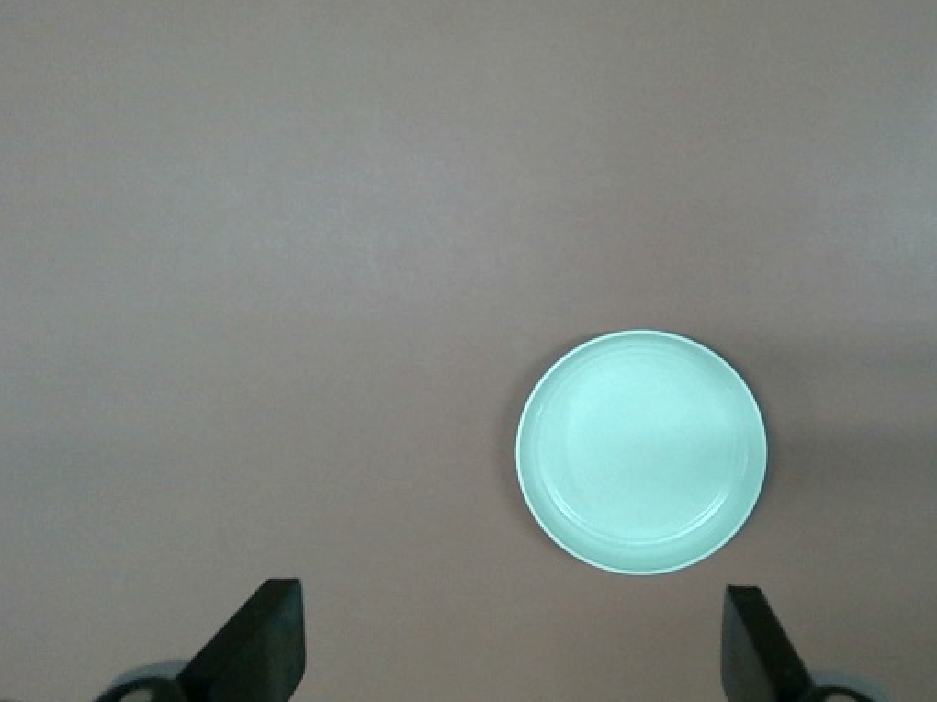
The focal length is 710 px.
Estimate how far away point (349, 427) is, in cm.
59.6
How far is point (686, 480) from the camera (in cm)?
58.9
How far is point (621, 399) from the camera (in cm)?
58.5
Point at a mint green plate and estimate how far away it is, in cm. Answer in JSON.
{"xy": [642, 436], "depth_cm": 58.7}
